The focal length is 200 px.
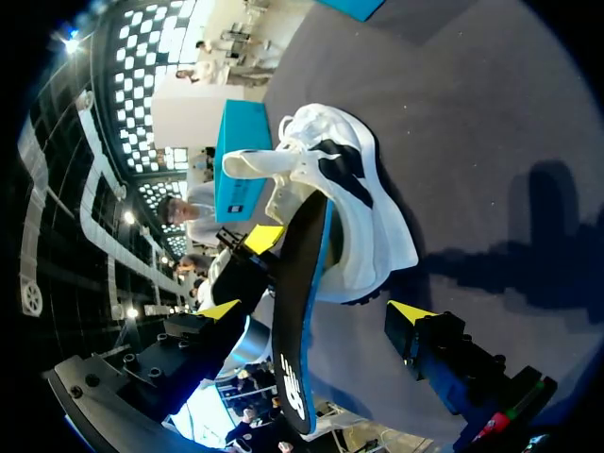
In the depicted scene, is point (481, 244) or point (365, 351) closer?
point (481, 244)

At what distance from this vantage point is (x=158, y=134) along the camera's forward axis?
378.5 cm

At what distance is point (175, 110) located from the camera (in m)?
3.530

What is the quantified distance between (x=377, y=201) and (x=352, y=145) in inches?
2.84

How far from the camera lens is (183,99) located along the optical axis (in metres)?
3.400

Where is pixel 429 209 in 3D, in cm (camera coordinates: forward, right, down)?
(17.4, 11.5, -2.2)

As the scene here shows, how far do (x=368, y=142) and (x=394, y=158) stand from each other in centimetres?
3.9

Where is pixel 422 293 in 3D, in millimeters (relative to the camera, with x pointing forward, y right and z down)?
(186, 116, 67)

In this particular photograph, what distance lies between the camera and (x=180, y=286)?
601.3 centimetres

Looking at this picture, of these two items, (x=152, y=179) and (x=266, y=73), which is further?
(x=152, y=179)

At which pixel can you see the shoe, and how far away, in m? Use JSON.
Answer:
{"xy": [362, 217], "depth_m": 0.173}

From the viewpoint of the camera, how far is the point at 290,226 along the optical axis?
204mm

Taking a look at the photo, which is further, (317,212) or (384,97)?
(384,97)

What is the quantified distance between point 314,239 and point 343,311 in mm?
207

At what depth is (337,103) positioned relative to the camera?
10.74 inches

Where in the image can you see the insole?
[293, 329]

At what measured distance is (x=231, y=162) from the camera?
0.602 feet

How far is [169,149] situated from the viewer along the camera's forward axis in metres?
4.575

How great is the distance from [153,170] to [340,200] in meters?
7.264
